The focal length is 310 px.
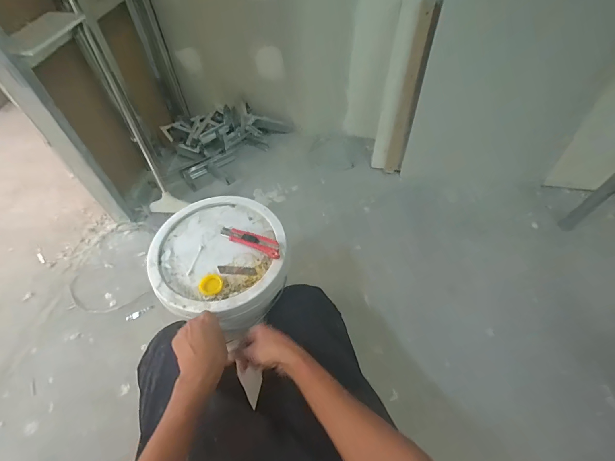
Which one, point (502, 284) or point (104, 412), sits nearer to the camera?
point (104, 412)

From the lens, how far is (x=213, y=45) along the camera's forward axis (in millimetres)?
1203

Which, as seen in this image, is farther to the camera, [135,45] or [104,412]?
[135,45]

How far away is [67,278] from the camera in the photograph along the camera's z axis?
40.12 inches

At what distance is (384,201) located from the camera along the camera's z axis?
121.5 centimetres

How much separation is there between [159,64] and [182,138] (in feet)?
0.947

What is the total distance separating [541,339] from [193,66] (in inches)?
60.89

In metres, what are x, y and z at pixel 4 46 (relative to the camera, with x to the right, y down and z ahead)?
(-0.634, -0.385, 0.647)

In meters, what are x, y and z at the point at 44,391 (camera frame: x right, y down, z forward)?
(-0.697, 0.426, 0.820)

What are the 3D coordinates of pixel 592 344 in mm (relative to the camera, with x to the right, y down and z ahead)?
(788, 316, 854)

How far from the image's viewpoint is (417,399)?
31.32 inches

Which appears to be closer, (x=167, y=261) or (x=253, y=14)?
(x=167, y=261)

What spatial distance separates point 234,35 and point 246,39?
48 mm

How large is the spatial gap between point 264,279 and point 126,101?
0.825m

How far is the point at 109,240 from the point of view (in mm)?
1086

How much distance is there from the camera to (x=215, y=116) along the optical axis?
136.3 cm

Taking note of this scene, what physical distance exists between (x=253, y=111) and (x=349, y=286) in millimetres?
871

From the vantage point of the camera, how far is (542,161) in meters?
1.130

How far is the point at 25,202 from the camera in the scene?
1210 mm

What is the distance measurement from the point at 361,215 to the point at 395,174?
235 mm

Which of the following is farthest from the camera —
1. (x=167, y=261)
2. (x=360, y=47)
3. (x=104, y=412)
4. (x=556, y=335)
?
(x=360, y=47)

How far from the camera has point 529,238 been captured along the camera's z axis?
1084 millimetres

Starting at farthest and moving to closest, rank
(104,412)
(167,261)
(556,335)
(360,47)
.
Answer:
1. (360,47)
2. (556,335)
3. (104,412)
4. (167,261)
